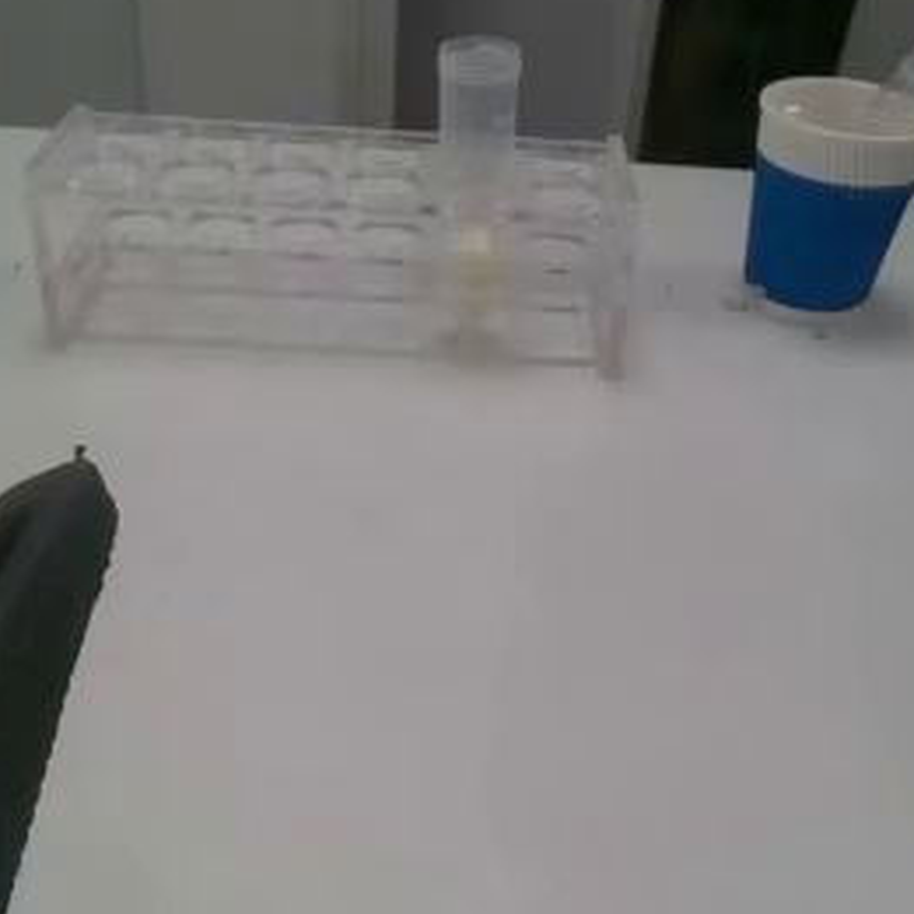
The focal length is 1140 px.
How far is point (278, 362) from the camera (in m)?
0.471
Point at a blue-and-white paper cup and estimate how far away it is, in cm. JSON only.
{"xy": [845, 141], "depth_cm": 45.9}
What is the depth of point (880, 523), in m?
0.408
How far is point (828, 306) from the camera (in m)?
0.512
